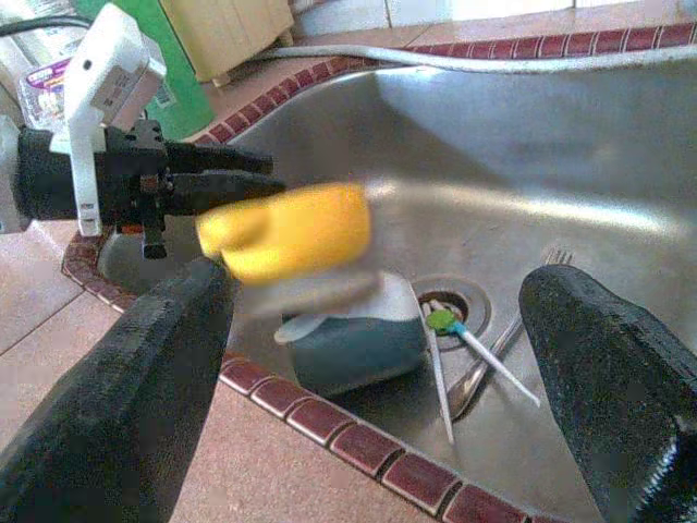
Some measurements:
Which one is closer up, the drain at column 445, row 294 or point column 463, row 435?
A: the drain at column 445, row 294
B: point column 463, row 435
B: point column 463, row 435
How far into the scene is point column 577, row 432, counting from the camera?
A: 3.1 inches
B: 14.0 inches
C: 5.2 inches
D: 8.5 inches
A: 3.1 inches
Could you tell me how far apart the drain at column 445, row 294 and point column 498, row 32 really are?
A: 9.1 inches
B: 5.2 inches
A: 9.1 inches
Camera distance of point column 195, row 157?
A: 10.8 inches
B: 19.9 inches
A: 10.8 inches
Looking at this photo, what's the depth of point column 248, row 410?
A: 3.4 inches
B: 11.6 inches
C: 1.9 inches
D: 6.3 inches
D: 6.3 inches
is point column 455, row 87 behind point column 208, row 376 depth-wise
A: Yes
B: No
A: Yes
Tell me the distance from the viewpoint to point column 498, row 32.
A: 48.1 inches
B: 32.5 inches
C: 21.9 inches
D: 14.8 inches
D: 14.8 inches
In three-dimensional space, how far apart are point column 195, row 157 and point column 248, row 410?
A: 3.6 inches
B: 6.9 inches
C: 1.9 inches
B: 6.9 inches
